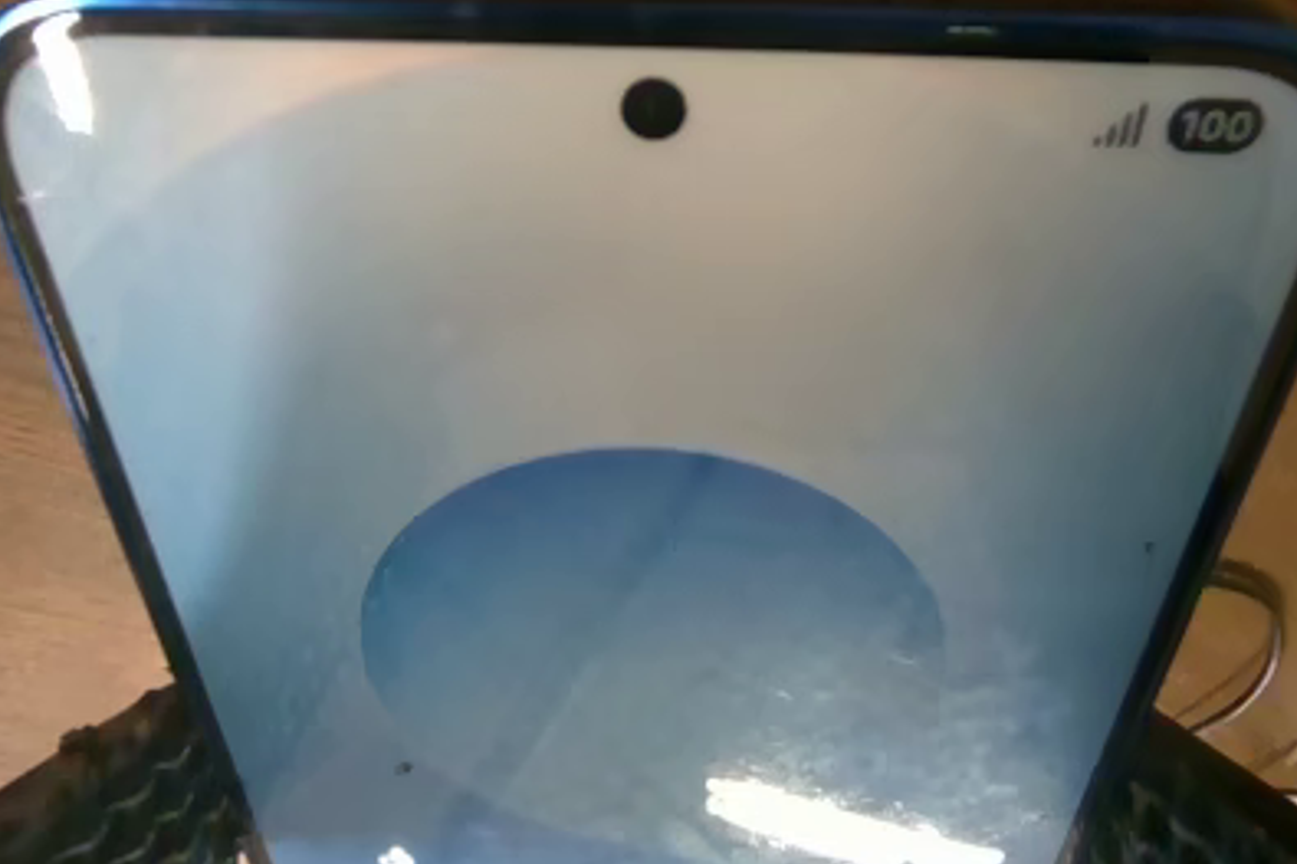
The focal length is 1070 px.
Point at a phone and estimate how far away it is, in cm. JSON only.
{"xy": [671, 333], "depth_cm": 6.4}
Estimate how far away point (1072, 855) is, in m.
0.090
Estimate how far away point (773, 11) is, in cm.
5.5
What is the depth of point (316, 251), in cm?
6.2
